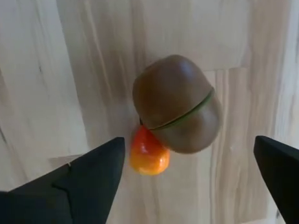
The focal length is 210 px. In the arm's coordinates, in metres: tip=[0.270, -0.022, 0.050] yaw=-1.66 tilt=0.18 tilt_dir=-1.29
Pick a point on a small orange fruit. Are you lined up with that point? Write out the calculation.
Small orange fruit: pixel (149, 152)
Going straight down, the gripper lands at: (185, 129)
Gap right in the image: about -0.022 m
Gap up in the image: about -0.022 m
Image right, in the arm's axes = (cos(yaw), sin(yaw)) = (cos(-1.66), sin(-1.66)) = (-0.089, -0.996)
Image up, in the arm's axes = (-sin(yaw), cos(yaw)) = (0.996, -0.089)
Move = gap right * image right + gap up * image up = -0.022 * (-0.089, -0.996) + (-0.022) * (0.996, -0.089) = (-0.020, 0.024) m
Goal = tip + move = (0.270, -0.022) + (-0.020, 0.024) = (0.250, 0.002) m
Length of the move = sqrt((-0.020)^2 + 0.024^2) = 0.031 m
Lined up (within 0.02 m)? 0.031 >= 0.02, so no
